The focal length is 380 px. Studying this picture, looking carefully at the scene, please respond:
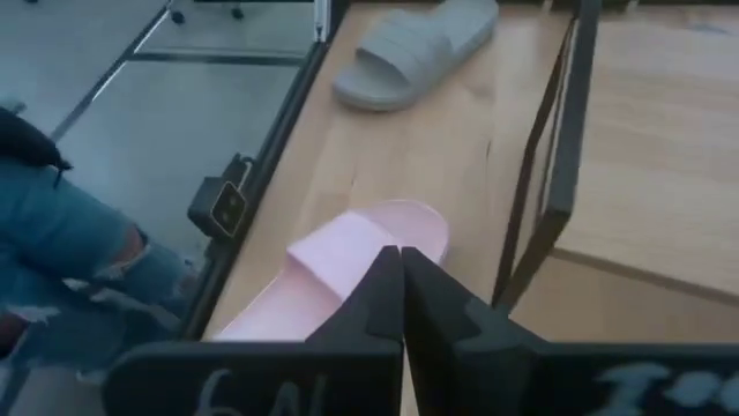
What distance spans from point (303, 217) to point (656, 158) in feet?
0.947

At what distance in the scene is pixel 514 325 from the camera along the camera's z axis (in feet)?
0.208

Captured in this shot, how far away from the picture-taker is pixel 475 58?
481 mm

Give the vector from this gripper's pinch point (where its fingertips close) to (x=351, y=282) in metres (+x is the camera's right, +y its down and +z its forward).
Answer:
(-0.023, 0.037, 0.160)

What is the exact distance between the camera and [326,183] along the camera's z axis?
1.321 ft

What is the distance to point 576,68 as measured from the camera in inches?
7.57

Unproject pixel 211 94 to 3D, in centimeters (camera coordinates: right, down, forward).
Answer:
(-78.4, -55.4, 187.9)

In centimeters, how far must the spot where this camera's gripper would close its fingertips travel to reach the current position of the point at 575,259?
10.9

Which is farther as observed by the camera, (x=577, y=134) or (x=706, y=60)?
(x=706, y=60)

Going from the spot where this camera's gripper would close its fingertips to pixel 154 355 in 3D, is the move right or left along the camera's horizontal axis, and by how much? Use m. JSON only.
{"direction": "left", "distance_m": 0.030}

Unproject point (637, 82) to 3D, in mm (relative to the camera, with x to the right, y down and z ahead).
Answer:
(163, -74, 225)

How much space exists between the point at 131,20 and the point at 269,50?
1122 millimetres

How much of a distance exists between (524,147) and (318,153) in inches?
8.80

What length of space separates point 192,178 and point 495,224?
151.9 centimetres

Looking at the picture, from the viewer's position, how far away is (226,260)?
14.25 inches

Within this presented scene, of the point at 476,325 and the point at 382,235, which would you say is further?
the point at 382,235

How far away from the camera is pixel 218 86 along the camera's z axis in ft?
6.258

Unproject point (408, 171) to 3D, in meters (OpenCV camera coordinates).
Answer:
(0.042, -0.035, 0.396)

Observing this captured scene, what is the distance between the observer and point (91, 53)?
2250mm

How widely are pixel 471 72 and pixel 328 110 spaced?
0.184m

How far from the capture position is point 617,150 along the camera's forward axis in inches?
7.90

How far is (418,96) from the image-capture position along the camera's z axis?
1.478 feet

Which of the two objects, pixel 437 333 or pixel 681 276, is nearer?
pixel 437 333

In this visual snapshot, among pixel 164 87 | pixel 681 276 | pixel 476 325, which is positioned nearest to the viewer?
pixel 476 325

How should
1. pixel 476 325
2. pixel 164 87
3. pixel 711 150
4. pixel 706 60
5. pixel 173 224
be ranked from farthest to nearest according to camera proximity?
pixel 164 87
pixel 173 224
pixel 706 60
pixel 711 150
pixel 476 325

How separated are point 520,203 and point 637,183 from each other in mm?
168

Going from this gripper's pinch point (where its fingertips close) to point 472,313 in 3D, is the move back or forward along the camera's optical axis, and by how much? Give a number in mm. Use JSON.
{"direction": "back", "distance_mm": 43}
